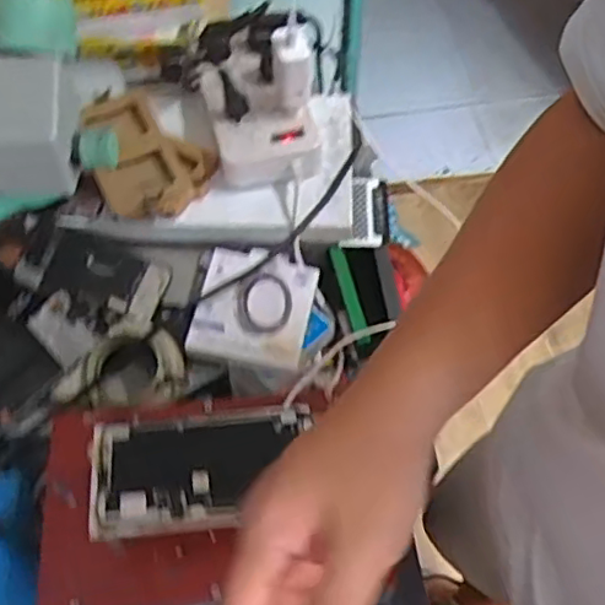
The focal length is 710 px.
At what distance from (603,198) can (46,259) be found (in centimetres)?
49.4

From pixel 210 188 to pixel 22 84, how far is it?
0.216m

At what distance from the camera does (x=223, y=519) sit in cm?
47.8

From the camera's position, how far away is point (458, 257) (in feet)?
1.259

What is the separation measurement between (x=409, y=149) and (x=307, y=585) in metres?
1.931

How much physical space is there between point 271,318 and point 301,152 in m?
0.170

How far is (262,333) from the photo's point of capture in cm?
64.2

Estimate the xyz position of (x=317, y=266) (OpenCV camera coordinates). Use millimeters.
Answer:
(14, -34, 685)

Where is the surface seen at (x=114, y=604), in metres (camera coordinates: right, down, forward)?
(-0.133, 0.213, 0.492)

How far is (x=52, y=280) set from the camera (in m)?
0.667

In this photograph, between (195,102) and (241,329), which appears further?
(195,102)

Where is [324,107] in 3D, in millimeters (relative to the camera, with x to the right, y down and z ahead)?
(24, -216, 789)

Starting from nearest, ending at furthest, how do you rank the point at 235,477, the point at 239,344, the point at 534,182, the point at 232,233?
the point at 534,182 → the point at 235,477 → the point at 239,344 → the point at 232,233

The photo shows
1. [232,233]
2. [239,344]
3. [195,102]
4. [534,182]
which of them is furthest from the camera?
[195,102]

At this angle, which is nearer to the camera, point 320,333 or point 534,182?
point 534,182

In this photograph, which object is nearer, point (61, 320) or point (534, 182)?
point (534, 182)

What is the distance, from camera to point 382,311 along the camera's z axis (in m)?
0.738

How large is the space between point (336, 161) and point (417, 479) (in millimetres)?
476

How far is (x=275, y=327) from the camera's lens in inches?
25.45

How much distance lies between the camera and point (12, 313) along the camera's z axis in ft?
2.191

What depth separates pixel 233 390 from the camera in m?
0.687

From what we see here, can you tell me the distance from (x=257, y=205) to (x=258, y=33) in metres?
0.200

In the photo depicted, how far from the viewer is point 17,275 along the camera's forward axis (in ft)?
2.226
